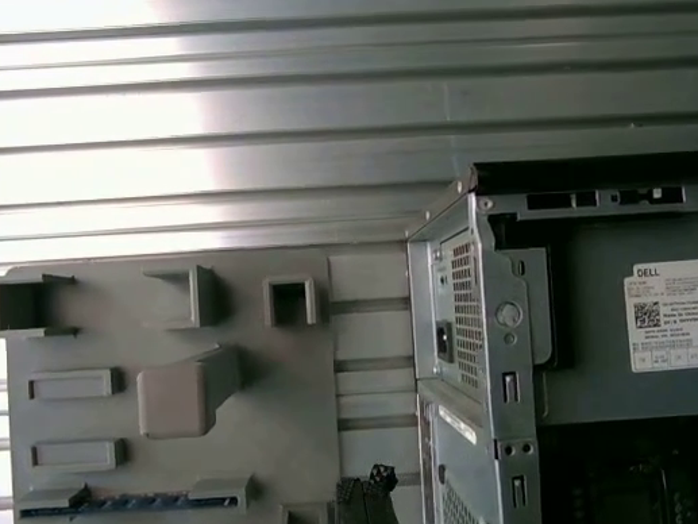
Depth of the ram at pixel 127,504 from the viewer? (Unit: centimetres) 33.0
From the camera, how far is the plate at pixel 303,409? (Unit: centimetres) 35.2
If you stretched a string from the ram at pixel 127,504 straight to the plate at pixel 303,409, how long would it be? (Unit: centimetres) 12.8
